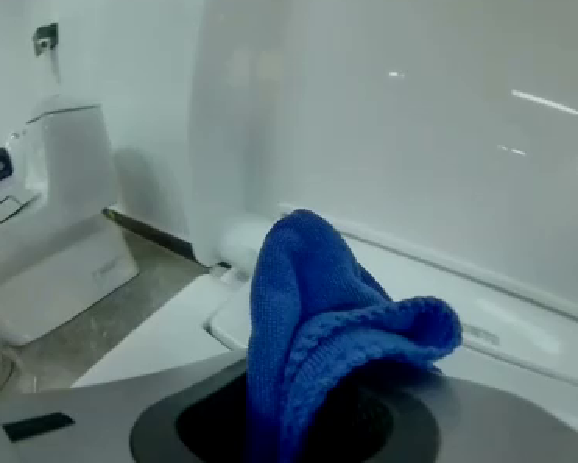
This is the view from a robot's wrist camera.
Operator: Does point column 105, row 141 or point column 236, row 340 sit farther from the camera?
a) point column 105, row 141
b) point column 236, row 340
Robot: a) point column 105, row 141
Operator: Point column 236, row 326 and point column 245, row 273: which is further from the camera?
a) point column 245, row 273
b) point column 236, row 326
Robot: a) point column 245, row 273
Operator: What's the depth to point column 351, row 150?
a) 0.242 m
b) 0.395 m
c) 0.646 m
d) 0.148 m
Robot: d) 0.148 m
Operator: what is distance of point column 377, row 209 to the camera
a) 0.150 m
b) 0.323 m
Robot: a) 0.150 m
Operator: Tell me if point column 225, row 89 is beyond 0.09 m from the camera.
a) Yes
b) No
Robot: a) Yes
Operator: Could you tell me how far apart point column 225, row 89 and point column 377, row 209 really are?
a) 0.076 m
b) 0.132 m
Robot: b) 0.132 m
